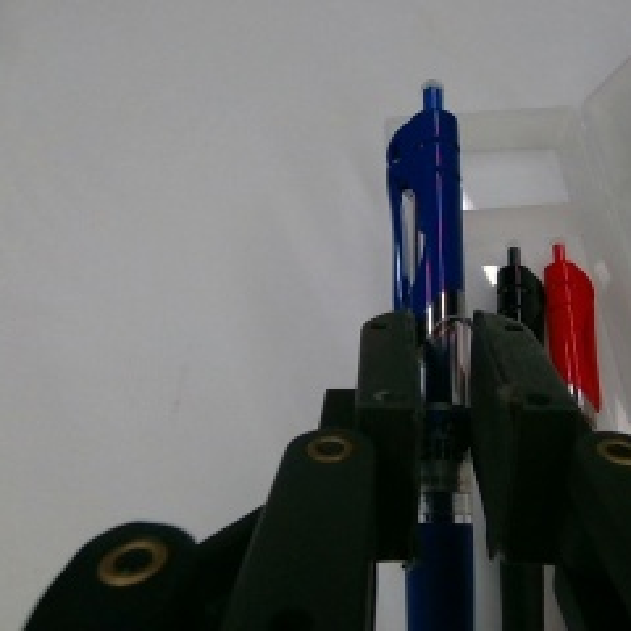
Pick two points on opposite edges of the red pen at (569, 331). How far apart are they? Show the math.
Physical size: about 1.4 cm
Edge pixels: (547, 333), (592, 329)
Size in pixels = sqrt((592 - 547)^2 + (333 - 329)^2) = 45 px
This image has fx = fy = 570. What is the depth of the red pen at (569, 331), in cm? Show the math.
Depth = focal length * physical size / size in pixels = 570 * 1.4 / 45 = 17.7 cm
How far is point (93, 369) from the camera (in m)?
0.186
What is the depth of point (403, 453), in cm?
7.4
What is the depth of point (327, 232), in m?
0.209
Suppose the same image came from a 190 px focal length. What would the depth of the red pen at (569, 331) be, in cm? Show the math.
Depth = focal length * physical size / size in pixels = 190 * 1.4 / 45 = 5.9 cm
